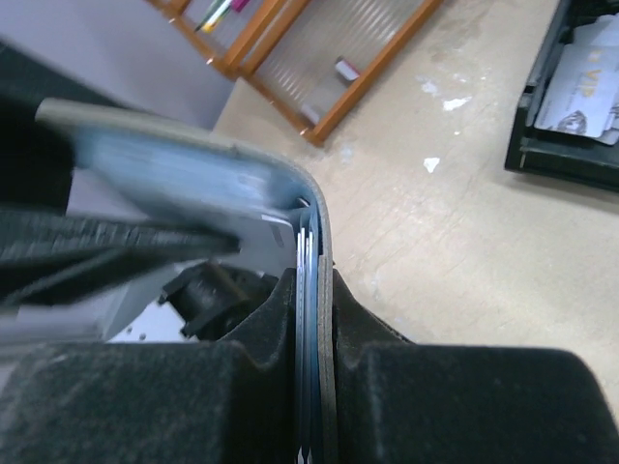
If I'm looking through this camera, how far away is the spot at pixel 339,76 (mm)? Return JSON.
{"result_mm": 487}
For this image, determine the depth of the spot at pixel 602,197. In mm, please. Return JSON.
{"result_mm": 345}
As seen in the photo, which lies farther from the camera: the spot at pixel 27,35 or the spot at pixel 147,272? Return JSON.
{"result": "spot at pixel 27,35"}
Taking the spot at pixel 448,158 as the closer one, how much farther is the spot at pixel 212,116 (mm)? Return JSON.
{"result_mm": 216}
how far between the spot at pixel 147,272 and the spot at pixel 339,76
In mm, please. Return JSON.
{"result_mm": 419}
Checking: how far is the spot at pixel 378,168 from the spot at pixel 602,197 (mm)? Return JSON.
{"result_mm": 223}
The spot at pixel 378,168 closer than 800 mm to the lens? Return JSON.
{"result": true}
